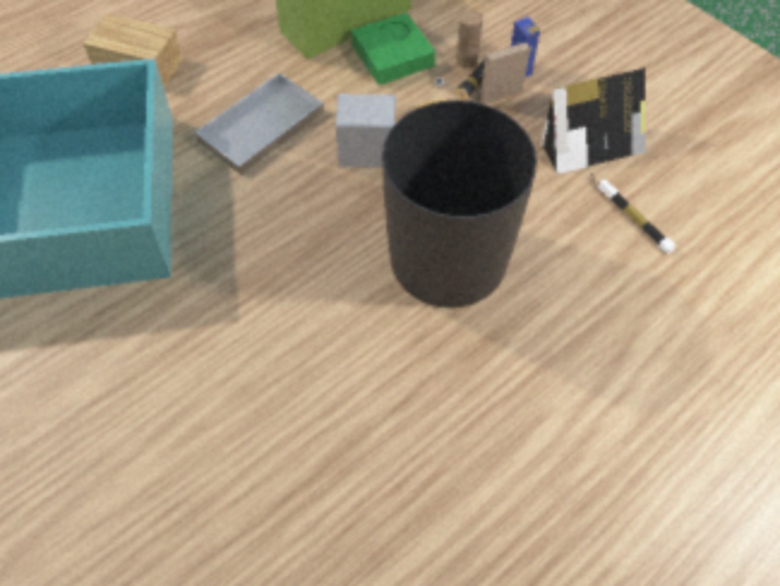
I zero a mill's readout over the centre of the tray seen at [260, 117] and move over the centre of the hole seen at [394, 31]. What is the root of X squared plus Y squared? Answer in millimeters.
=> 167 millimeters.
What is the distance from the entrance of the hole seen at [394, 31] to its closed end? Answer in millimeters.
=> 4 millimeters.
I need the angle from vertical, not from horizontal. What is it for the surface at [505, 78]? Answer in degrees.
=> 0°.
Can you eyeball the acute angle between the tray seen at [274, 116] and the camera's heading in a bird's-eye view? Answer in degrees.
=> 42°.
